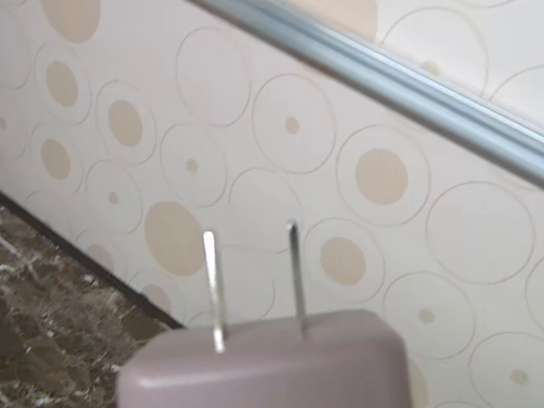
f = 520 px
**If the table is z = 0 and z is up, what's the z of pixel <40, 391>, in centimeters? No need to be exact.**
It's 0 centimetres up.

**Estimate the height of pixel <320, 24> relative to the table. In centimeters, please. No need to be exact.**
It's 43 centimetres up.

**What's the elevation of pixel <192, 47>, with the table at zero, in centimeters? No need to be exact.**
It's 34 centimetres up.

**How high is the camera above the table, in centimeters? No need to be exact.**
It's 54 centimetres up.

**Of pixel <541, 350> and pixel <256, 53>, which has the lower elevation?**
It's pixel <541, 350>.

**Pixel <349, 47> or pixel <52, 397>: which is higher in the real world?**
Pixel <349, 47> is higher.

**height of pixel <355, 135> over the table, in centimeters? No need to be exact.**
It's 34 centimetres up.

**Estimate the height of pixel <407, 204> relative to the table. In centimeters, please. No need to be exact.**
Its height is 31 centimetres.

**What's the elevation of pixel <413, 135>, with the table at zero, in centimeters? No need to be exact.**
Its height is 37 centimetres.

